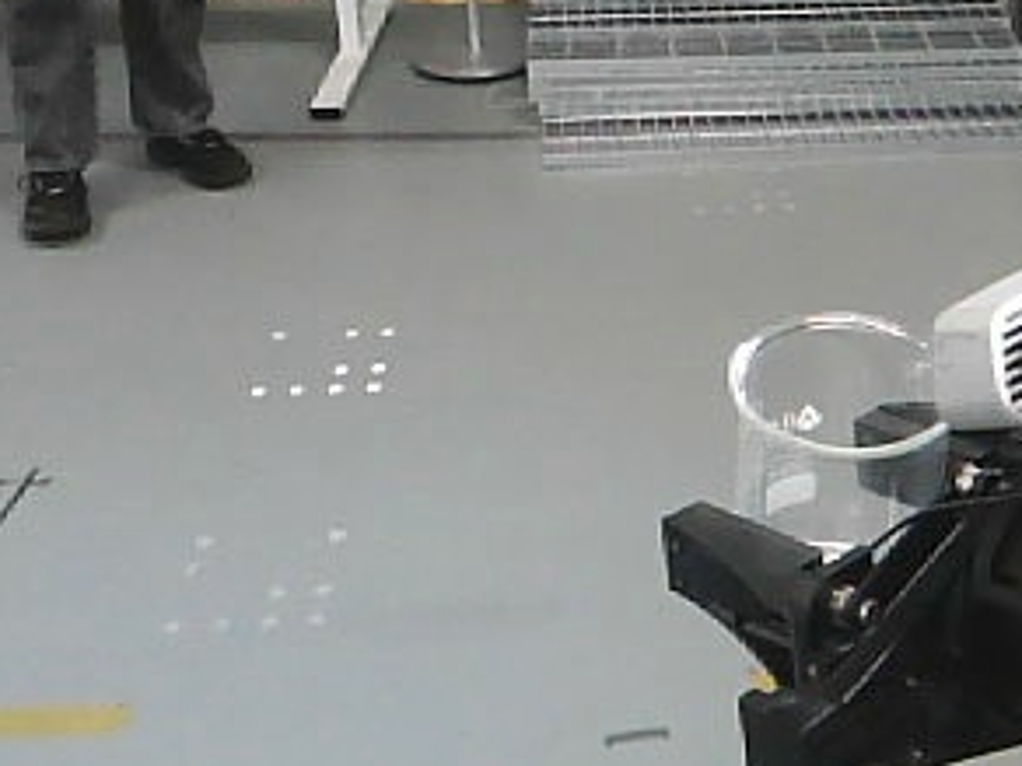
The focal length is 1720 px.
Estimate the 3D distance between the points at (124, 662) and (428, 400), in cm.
60.0
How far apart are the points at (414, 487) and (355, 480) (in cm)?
8.5
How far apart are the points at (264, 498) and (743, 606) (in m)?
2.016
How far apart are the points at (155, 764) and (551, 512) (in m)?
0.574
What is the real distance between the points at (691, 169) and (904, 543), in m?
2.880
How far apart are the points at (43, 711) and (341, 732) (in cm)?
34.2
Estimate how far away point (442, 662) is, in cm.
199.6
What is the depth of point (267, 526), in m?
2.217
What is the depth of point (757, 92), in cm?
324.2
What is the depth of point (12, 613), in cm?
208.5
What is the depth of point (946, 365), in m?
0.329
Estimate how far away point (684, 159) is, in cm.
324.6
